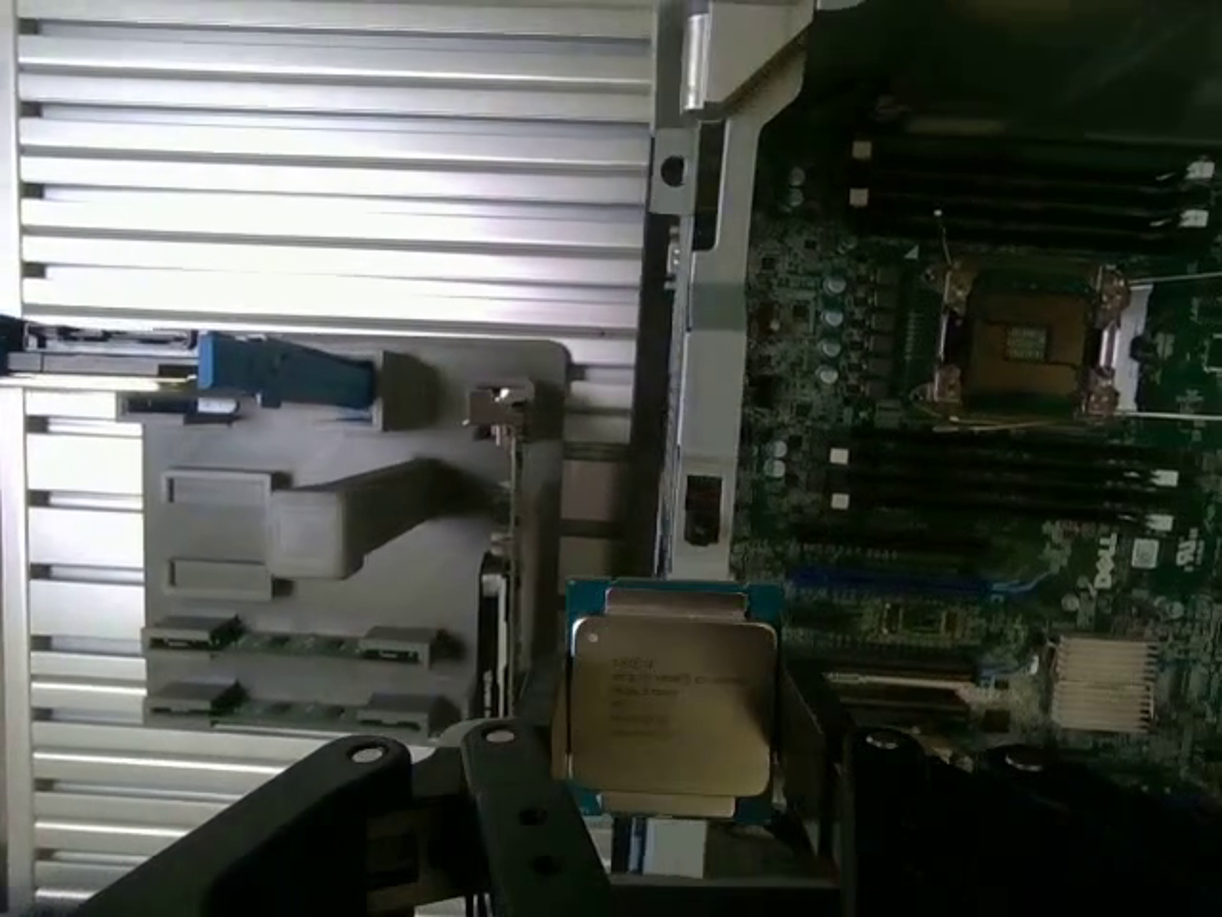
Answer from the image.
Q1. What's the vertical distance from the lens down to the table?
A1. around 14.8 inches

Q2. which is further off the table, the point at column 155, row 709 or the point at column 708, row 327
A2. the point at column 708, row 327

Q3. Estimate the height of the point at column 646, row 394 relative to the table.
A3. around 0.6 inches

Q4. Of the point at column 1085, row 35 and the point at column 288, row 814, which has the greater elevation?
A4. the point at column 288, row 814

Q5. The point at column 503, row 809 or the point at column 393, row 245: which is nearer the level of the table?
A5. the point at column 393, row 245

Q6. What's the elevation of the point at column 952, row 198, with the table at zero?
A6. around 0.6 inches

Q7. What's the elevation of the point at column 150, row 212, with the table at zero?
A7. around 0.0 inches

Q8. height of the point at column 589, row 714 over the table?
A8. around 9.2 inches

